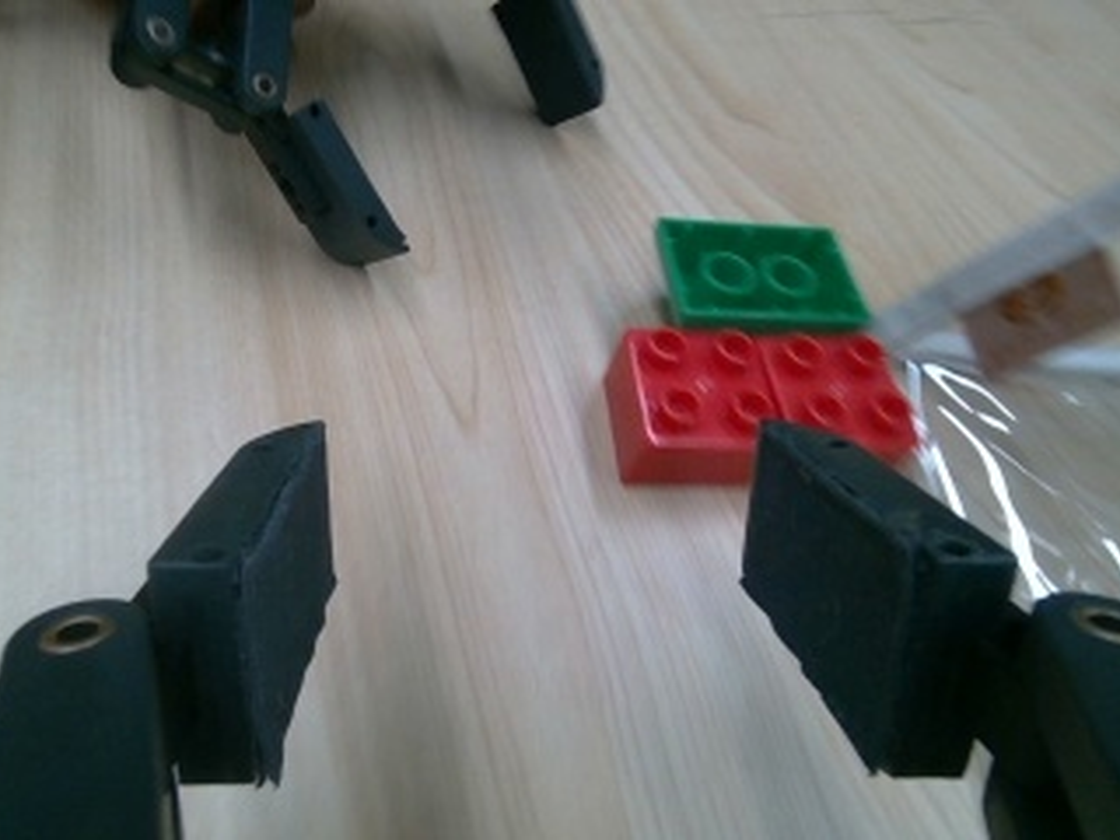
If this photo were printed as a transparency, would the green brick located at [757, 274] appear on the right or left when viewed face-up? right
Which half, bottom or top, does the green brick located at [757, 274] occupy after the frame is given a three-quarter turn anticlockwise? bottom
